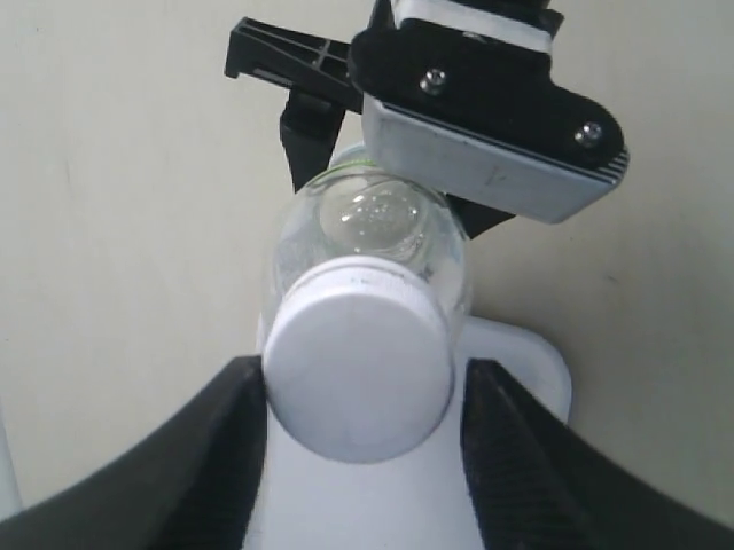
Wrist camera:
which nearer the point at (102, 175) vs the point at (57, 509) ... the point at (57, 509)
